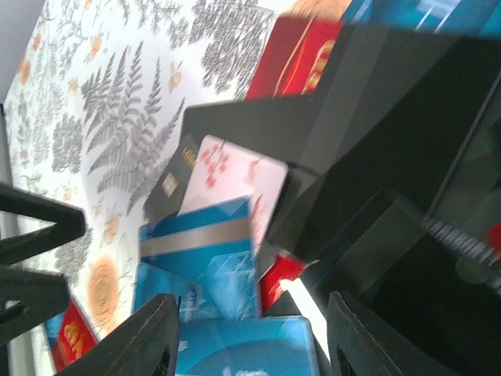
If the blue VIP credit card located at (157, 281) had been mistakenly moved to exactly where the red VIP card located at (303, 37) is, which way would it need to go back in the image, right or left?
left

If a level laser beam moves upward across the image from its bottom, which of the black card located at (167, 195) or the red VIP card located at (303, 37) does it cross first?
the black card

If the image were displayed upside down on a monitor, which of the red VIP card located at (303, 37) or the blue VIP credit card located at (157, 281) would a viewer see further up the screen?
the blue VIP credit card

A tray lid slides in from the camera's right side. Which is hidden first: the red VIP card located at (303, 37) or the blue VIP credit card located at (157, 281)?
the red VIP card

